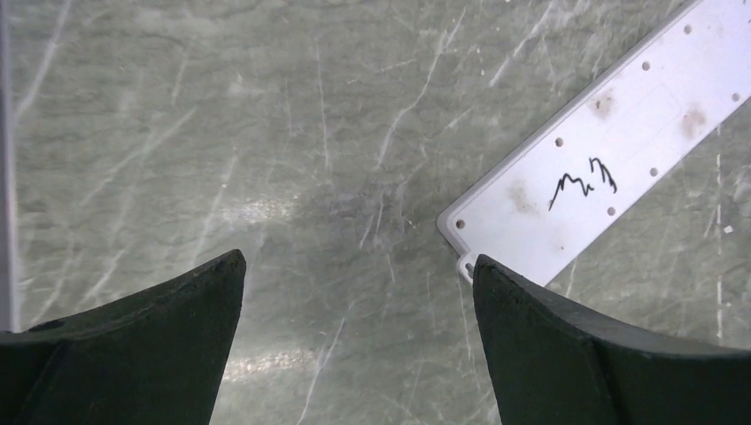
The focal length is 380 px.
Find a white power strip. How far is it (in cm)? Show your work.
Position in the image: (543, 204)
Opposite edges: (573, 100), (648, 187)
Size in the image = sqrt((648 - 573)**2 + (187 - 100)**2) = 115 px
Actual size ~ 8.0 cm
Depth = focal length * actual size / size in the image = 380 * 8.0 / 115 = 26.4 cm
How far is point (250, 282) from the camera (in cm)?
25.4
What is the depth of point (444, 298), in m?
0.273
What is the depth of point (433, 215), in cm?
27.1
